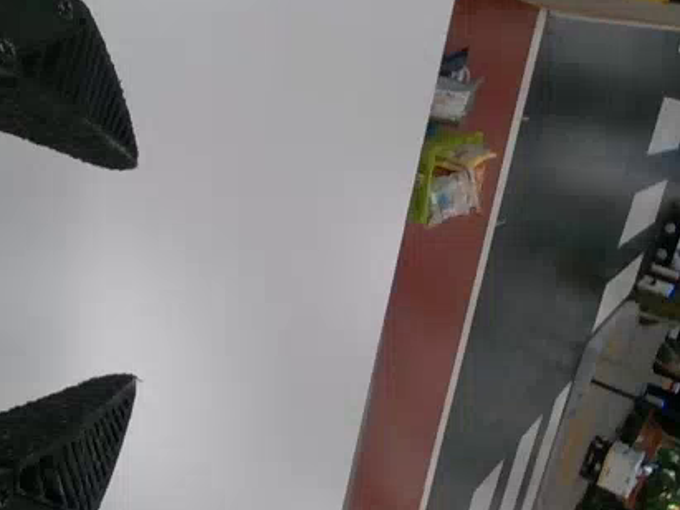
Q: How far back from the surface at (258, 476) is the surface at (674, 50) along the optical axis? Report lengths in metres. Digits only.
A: 4.98
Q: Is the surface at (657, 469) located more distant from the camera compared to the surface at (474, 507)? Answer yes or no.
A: yes
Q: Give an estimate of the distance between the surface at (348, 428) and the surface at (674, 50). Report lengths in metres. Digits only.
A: 5.99
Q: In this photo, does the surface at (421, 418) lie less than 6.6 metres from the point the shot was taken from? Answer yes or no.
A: yes
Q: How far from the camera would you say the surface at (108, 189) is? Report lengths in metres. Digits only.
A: 0.31
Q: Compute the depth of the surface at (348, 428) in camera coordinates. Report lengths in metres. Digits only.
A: 0.60
